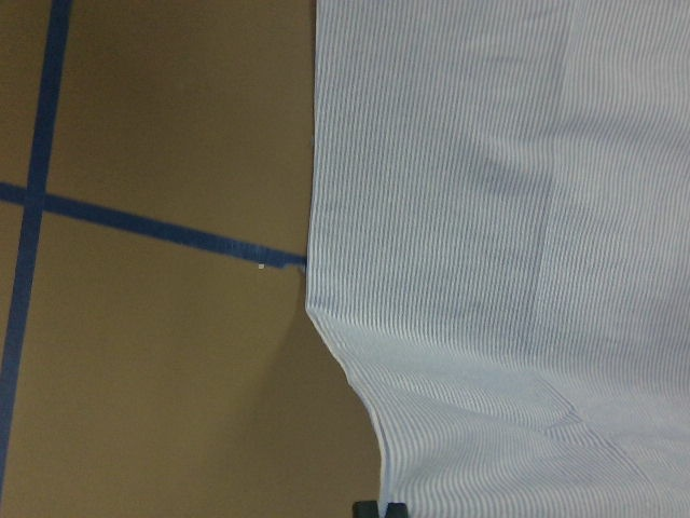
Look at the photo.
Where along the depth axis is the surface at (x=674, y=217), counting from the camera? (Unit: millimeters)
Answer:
296 mm
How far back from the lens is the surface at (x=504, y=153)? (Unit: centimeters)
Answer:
28.0 cm
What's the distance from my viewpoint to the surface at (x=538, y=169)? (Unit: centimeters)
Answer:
28.4 cm
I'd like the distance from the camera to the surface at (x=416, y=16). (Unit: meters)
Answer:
0.267 m
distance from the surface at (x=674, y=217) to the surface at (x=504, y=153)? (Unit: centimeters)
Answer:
11.2 cm
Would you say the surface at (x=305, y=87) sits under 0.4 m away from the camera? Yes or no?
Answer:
Yes
